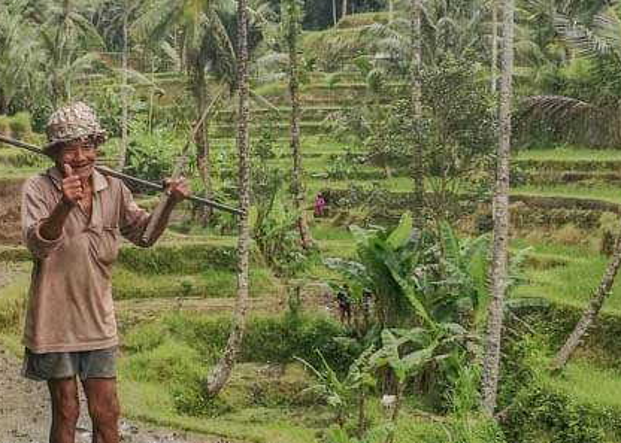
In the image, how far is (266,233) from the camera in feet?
74.8

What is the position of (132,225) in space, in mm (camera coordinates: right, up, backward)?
(-850, -23, -4726)

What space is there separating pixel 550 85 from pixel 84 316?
3143cm

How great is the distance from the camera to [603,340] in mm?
15917

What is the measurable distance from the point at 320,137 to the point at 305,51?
13.4 meters

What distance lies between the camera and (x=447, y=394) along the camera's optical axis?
47.8ft

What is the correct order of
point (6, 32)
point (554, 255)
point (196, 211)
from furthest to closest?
point (6, 32)
point (196, 211)
point (554, 255)

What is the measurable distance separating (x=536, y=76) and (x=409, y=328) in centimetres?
2090

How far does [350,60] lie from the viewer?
158ft

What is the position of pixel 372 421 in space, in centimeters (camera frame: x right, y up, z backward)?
(81, -276, -1443)

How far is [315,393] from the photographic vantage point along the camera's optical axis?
1646cm

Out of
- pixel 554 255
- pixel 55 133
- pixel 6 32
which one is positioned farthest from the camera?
pixel 6 32

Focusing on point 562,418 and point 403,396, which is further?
point 403,396

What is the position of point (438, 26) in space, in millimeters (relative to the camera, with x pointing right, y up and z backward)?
(3555, 5588, -29240)

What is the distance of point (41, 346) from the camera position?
4.33 m

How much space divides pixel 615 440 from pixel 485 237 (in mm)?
3916

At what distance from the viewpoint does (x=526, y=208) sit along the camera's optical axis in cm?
2482

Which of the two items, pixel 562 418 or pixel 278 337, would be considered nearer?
pixel 562 418

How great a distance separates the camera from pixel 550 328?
16.3 meters

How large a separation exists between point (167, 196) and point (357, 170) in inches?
1101

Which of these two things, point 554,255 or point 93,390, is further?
point 554,255

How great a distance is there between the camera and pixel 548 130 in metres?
33.1

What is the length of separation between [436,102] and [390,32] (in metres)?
21.1
